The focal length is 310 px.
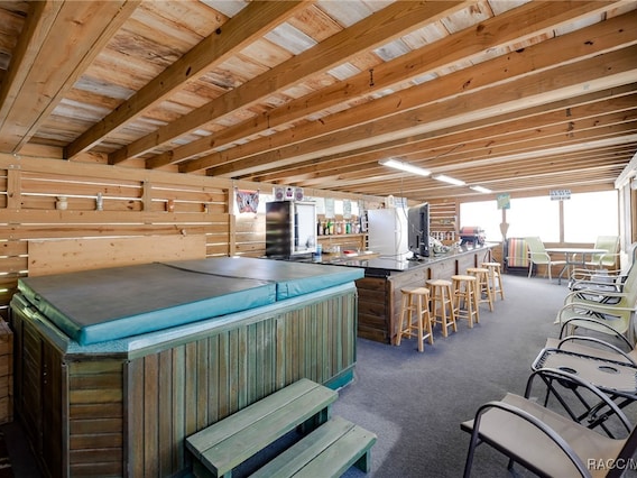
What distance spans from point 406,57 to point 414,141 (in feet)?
6.71

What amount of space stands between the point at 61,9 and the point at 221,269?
2564 mm

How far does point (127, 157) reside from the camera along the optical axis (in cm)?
414

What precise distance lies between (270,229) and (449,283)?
369cm

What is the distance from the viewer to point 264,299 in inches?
93.9

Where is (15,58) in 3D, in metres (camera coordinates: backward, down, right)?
(-1.84, -1.08, -1.82)

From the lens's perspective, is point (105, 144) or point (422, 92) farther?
point (105, 144)

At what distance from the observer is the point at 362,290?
14.8ft

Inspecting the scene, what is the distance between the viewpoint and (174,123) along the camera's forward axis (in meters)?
3.36

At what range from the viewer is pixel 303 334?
2.75 m

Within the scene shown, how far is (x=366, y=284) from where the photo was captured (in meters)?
4.47

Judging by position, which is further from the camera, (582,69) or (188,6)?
(582,69)

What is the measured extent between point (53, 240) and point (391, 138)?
4.35 metres

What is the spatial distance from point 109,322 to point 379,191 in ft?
28.8

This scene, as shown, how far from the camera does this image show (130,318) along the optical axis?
1695mm

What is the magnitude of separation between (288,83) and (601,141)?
14.6 ft

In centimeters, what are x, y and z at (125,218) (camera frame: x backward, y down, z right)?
(-455, -31, -284)

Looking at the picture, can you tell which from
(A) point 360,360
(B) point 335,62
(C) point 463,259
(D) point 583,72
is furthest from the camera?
(C) point 463,259

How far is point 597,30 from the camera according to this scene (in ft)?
6.57

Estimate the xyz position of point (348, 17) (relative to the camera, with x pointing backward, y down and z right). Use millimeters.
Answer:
(-1810, -1274, 169)

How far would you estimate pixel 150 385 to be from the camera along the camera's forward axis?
177 cm

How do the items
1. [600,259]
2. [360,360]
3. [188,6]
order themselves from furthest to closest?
[600,259] → [360,360] → [188,6]

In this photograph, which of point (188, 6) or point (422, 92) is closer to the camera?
point (188, 6)
